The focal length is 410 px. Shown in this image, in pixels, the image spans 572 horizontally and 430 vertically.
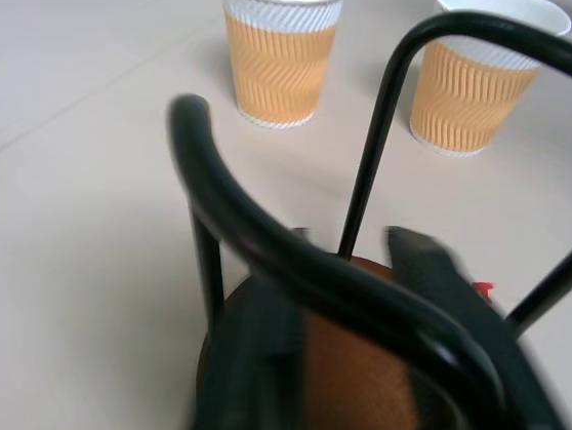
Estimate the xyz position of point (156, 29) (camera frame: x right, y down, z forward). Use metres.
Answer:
(-0.112, -0.160, 0.348)

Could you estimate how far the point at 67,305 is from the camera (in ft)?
0.57

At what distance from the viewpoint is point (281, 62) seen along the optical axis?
224 millimetres

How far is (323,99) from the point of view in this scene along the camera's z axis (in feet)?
0.95

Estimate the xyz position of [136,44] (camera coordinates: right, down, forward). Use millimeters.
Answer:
(-121, -139, 329)

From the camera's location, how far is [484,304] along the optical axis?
0.07 meters

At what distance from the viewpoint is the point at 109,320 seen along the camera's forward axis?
6.70 inches

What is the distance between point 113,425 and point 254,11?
0.20 meters

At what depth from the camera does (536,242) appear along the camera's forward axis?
20.8 centimetres

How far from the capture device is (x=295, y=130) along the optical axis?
265 mm

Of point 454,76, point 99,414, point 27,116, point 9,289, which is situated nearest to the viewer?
point 99,414

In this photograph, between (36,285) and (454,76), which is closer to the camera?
(36,285)

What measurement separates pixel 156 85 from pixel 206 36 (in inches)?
3.19

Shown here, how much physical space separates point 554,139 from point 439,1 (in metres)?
0.13

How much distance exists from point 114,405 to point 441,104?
221 millimetres

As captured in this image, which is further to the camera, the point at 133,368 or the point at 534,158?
the point at 534,158

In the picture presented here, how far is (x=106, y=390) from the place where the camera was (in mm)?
153

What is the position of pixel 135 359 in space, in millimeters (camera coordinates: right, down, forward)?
(-58, 56, 159)

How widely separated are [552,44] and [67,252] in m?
0.20

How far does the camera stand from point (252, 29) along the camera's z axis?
8.38 inches

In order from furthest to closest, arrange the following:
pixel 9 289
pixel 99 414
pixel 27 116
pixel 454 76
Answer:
pixel 27 116, pixel 454 76, pixel 9 289, pixel 99 414

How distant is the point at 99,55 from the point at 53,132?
0.10 meters

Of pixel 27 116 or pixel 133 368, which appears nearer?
pixel 133 368
